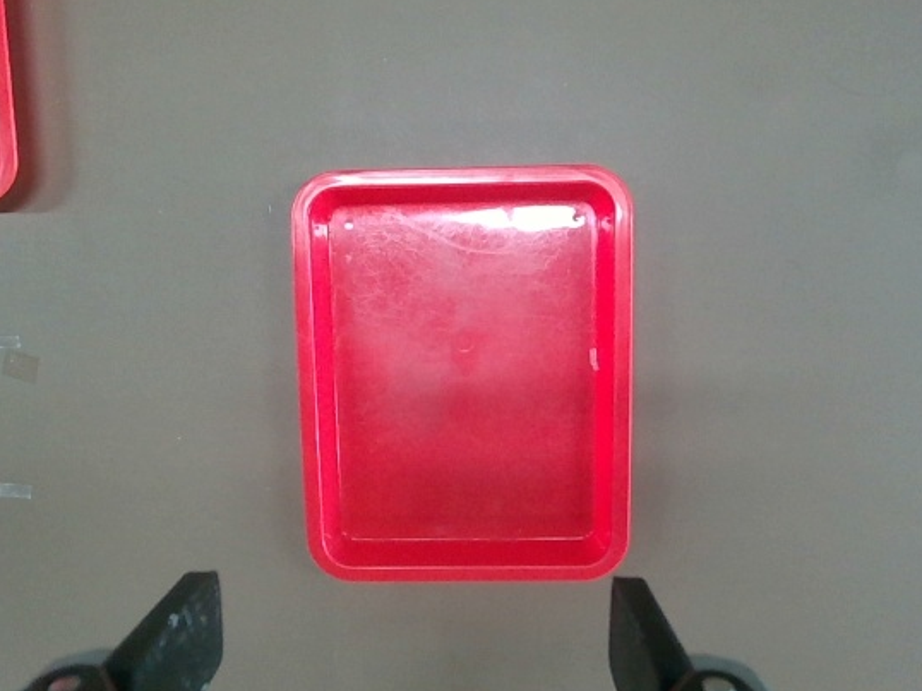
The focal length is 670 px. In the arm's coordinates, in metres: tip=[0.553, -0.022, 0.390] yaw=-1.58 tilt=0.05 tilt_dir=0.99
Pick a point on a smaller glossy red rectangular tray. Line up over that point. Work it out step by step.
Smaller glossy red rectangular tray: pixel (465, 292)
Going straight down, the gripper lands at: (469, 380)
Error right in the picture ≈ -0.003 m
Error up in the picture ≈ 0.073 m
Picture right, in the arm's axes = (cos(yaw), sin(yaw)) = (cos(-1.58), sin(-1.58)) = (-0.009, -1.000)
Picture up, in the arm's axes = (-sin(yaw), cos(yaw)) = (1.000, -0.009)
Move = error right × picture right + error up × picture up = -0.003 × (-0.009, -1.000) + 0.073 × (1.000, -0.009) = (0.073, 0.002) m
Target = tip + move = (0.553, -0.022) + (0.073, 0.002) = (0.626, -0.020) m
Length of the move = √(0.073² + 0.002²) = 0.073 m
Lined up to begin with (within 0.02 m)? 0.073 ≥ 0.02, so no
